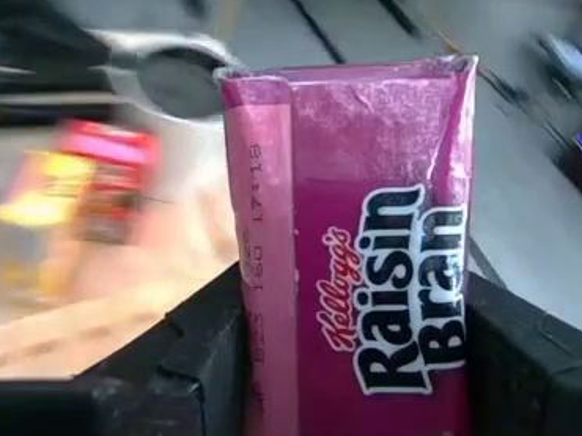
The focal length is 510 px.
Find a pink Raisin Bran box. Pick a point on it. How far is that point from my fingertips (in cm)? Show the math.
Where the fingertips would meet: pixel (348, 272), depth ≈ 10.9 cm
Pink Raisin Bran box: pixel (348, 136), depth ≈ 7.4 cm
Ahead = object depth − fingertip depth = 7.4 − 10.9 = -3.5 cm
Right of the fingertips ≈ -0.3 cm
Down from the fingertips ≈ -2.6 cm
Distance = √(ahead² + right² + down²) = √((-3.5)² + (-0.3)² + (-2.6)²) = 4.4 cm
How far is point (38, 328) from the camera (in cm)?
27.4
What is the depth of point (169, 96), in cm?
50.3
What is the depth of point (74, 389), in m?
0.04
